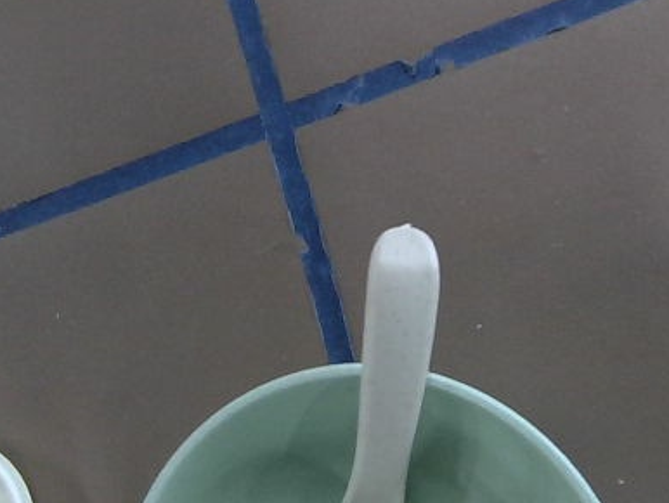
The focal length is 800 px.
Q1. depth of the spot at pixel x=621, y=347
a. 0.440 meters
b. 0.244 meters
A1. b. 0.244 meters

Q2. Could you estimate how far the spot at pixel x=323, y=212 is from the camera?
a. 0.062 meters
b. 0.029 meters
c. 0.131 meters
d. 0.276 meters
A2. d. 0.276 meters

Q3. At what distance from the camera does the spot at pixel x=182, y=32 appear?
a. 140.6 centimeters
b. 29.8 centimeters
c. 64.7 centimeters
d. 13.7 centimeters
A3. b. 29.8 centimeters

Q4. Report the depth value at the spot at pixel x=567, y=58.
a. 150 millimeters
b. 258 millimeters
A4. b. 258 millimeters

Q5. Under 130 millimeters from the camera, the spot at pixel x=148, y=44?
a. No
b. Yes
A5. a. No

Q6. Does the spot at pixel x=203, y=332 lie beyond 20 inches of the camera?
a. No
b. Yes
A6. a. No

